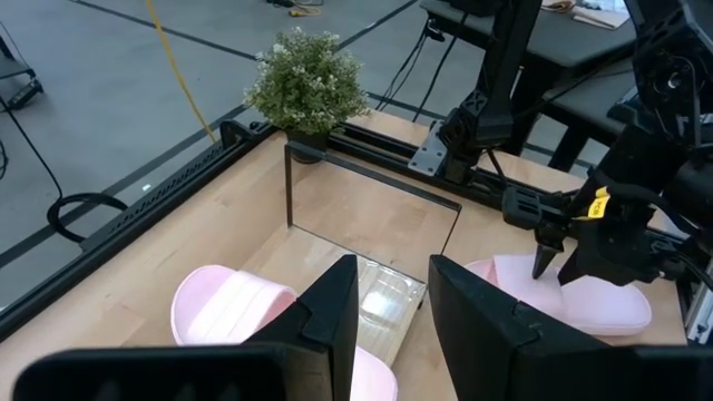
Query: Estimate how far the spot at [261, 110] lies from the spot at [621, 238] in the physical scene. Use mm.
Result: 485
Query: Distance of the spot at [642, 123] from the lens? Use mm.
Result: 317
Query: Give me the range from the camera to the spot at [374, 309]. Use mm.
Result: 413
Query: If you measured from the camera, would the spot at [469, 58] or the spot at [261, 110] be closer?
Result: spot at [261, 110]
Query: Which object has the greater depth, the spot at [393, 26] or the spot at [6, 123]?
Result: spot at [393, 26]
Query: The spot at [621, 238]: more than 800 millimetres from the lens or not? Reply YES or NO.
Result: NO
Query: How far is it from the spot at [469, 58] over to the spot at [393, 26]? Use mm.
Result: 944
